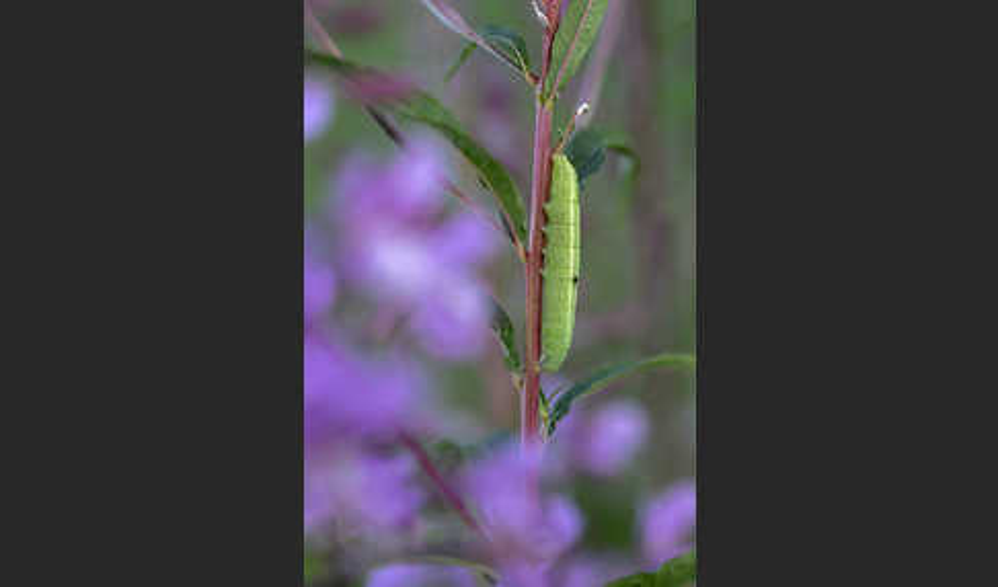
Q1. Check whether the width of the caterpillar body segment is under 0.8 inches.
A1. yes

Q2. camera to the green leaf seen at (450, 132) distance pls
A2. The camera is 21.6 inches from the green leaf seen at (450, 132).

Q3. How long do you think the caterpillar body segment is?
A3. 2.5 inches, roughly.

Q4. How far from the camera would you say the plant stem seen at (536, 251) is?
A4. Looks like 22.5 inches.

